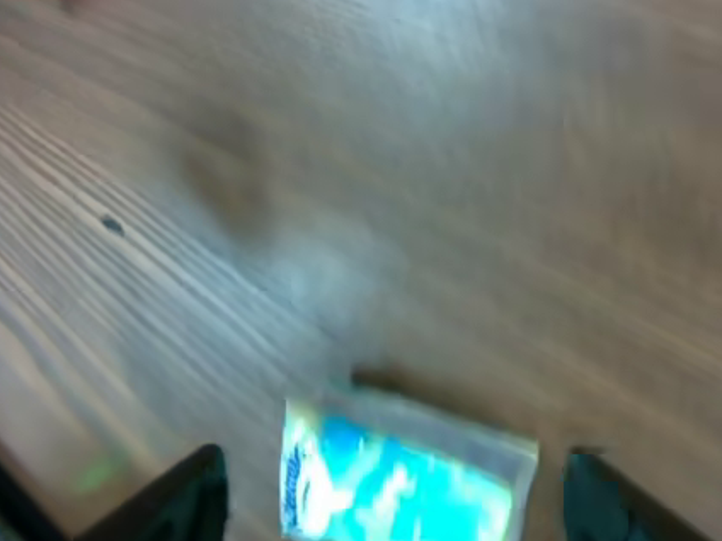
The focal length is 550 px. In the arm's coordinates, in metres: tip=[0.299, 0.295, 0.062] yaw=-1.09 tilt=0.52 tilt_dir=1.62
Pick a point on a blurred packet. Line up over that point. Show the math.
Blurred packet: pixel (401, 485)
Spot straight below the gripper: (515, 342)
Gap right in the image ≈ -0.020 m
Gap up in the image ≈ -0.034 m
Image right, in the arm's axes = (cos(yaw), sin(yaw)) = (cos(-1.09), sin(-1.09)) = (0.462, -0.887)
Image up, in the arm's axes = (-sin(yaw), cos(yaw)) = (0.887, 0.462)
Move = gap right · image right + gap up · image up = -0.020 · (0.462, -0.887) + (-0.034) · (0.887, 0.462) = (-0.039, 0.002) m
Target = tip + move = (0.299, 0.295) + (-0.039, 0.002) = (0.260, 0.297) m
Length of the move = √((-0.039)² + 0.002²) = 0.039 m
Lined up before the move (within 0.02 m)? 0.039 ≥ 0.02, so no
